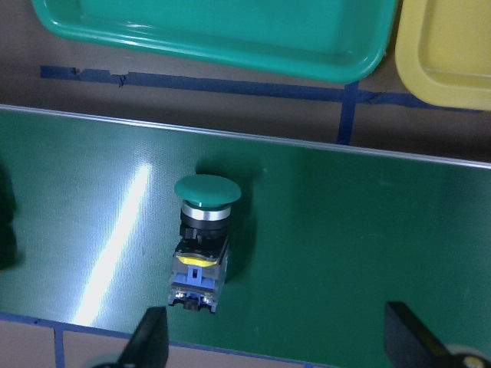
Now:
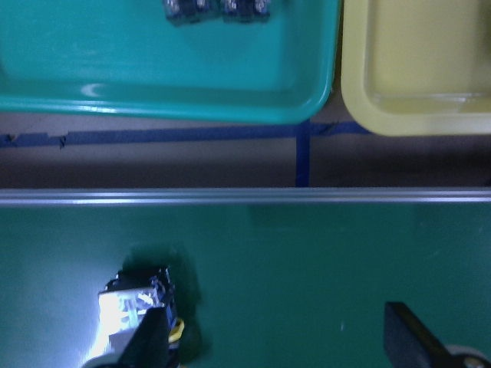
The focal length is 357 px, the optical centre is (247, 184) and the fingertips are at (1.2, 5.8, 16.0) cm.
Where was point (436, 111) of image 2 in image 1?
[484, 87]
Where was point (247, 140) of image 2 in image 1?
[295, 99]
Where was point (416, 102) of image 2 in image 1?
[466, 79]
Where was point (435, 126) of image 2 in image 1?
[483, 100]
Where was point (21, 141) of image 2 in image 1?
[85, 75]
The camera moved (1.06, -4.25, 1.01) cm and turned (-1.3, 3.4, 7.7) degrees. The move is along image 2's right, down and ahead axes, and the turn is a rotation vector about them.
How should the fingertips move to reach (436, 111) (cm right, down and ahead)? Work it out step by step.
Same point in image 1: (484, 87)
Lens distortion: small
Corrected for the turn = (484, 87) rotated by (1.3, -3.4, -7.7) degrees = (441, 53)
Shift in y = 53 − 111 = -58 px
Pixels from centre = 53 − 184 = -131 px
Depth = (focal length × move down − pixels from centre × move ahead) ÷ shift = (357 × (-4.25) − (-131) × 1.01) ÷ (-58) = (-1517.25 − (-132.31)) ÷ (-58) = -1384.94 ÷ (-58) = 23.9 cm
Right of the camera = (x − centre x) × depth ÷ focal length = (436 − 247) × 23.9 ÷ 357 = 12.7 cm
Down from the camera = (y − centre y) × depth ÷ focal length = (111 − 184) × 23.9 ÷ 357 = -4.9 cm
Offset = (right, down, depth) − fingertips = (12.7, -4.9, 23.9) − (1.2, 5.8, 16.0) = (11.5, -10.7, 7.9) cm
Would closing now pinch that exact spot? no
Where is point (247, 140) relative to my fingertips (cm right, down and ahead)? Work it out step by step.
Same point in image 1: (295, 99)
Lens distortion: small
Corrected for the turn = (295, 99) rotated by (1.3, -3.4, -7.7) degrees = (262, 87)
Shift in y = 87 − 140 = -53 px
Pixels from centre = 87 − 184 = -97 px
Depth = (focal length × move down − pixels from centre × move ahead) ÷ shift = (357 × (-4.25) − (-97) × 1.01) ÷ (-53) = (-1517.25 − (-97.97)) ÷ (-53) = -1419.28 ÷ (-53) = 26.8 cm
Right of the camera = (x − centre x) × depth ÷ focal length = (247 − 247) × 26.8 ÷ 357 = 0.0 cm
Down from the camera = (y − centre y) × depth ÷ focal length = (140 − 184) × 26.8 ÷ 357 = -3.3 cm
Offset = (right, down, depth) − fingertips = (0.0, -3.3, 26.8) − (1.2, 5.8, 16.0) = (-1.2, -9.1, 10.8) cm
Would closing now pinch that exact spot? no
